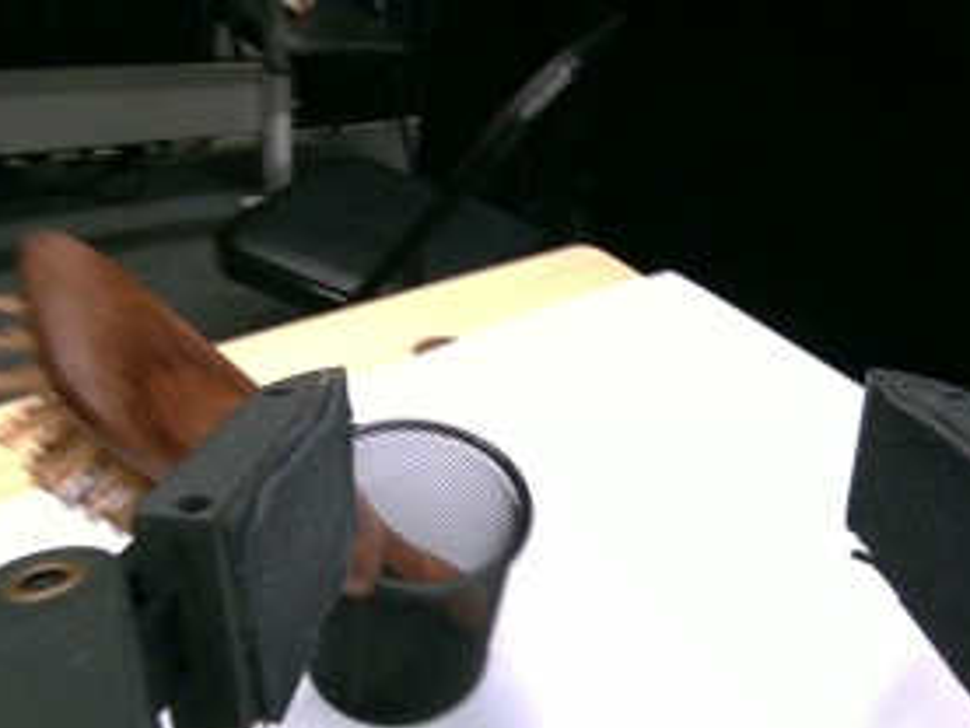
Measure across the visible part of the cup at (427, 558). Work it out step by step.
Physical size ~ 12.5 cm
Edge pixels: (396, 721), (452, 429)
Size in pixels = sqrt((452 - 396)**2 + (721 - 429)**2) = 297 px
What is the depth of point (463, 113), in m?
1.468
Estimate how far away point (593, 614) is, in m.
0.387
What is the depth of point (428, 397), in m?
0.491
